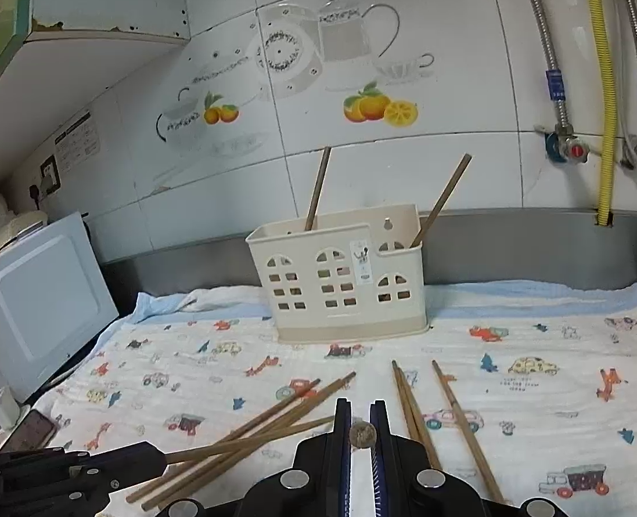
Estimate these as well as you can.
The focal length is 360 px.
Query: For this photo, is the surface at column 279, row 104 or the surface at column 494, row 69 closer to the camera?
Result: the surface at column 494, row 69
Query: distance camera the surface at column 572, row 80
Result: approx. 13.5 inches
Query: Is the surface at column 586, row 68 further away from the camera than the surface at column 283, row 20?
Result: nope
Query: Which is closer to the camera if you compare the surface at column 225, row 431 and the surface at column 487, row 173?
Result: the surface at column 225, row 431
